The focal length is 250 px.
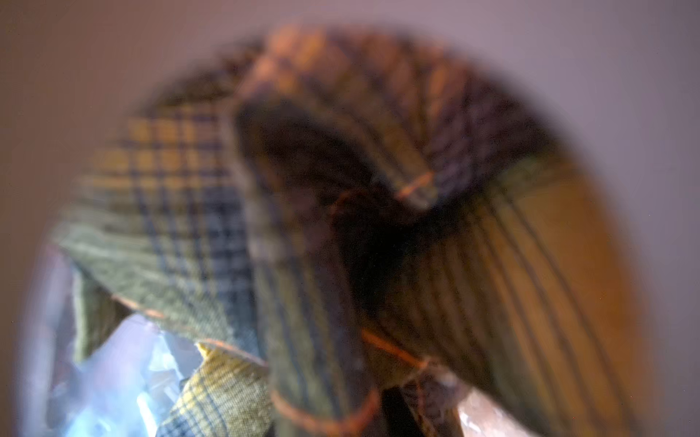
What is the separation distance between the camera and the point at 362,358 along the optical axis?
56 mm

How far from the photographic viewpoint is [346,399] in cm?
5.4

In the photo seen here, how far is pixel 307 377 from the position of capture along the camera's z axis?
5.3 cm

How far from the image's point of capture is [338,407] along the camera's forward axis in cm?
5.3

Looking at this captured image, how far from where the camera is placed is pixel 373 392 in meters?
0.056

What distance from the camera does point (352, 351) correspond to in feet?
0.178

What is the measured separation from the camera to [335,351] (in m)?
0.053
